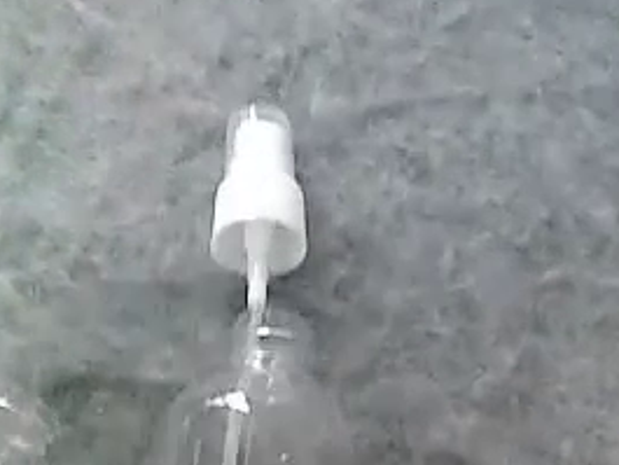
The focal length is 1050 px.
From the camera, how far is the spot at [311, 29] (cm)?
Roughly 30.0 centimetres.
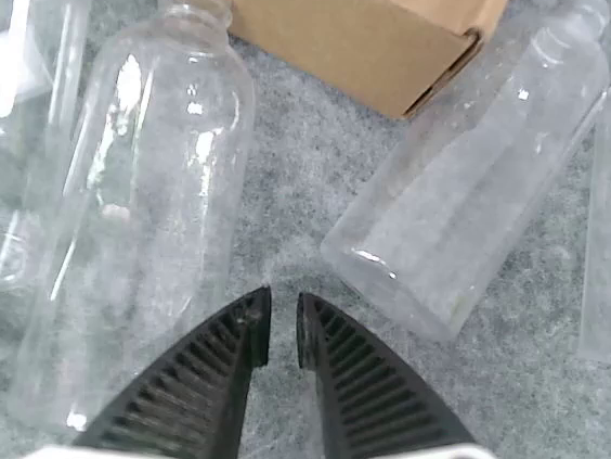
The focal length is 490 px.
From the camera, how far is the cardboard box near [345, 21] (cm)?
Roughly 12.4 centimetres.
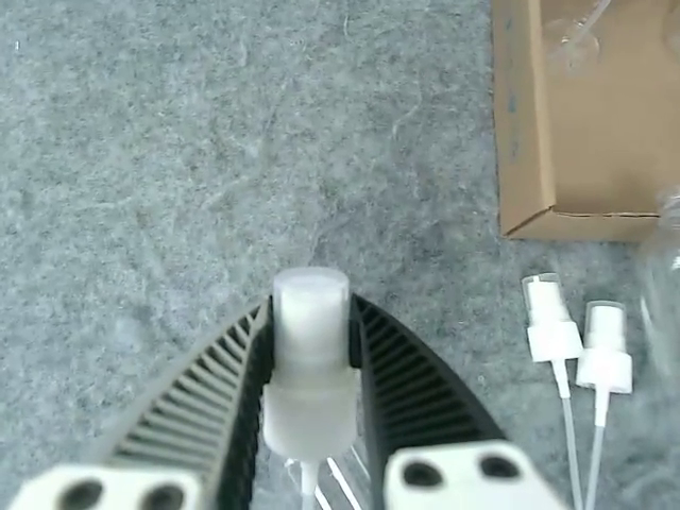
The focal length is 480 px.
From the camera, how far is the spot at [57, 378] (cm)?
Roughly 22.9 centimetres.
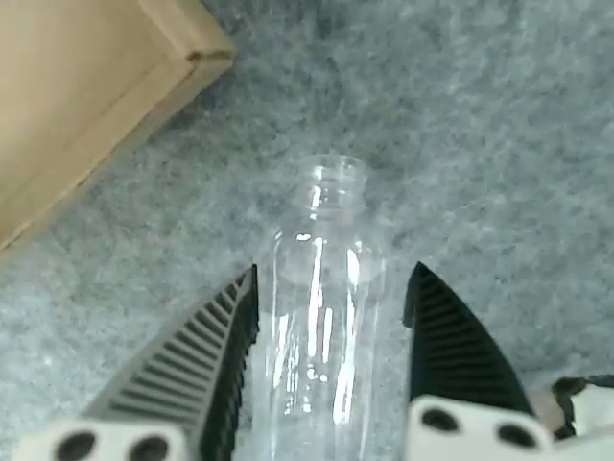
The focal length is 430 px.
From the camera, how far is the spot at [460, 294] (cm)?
Roughly 15.0 centimetres.
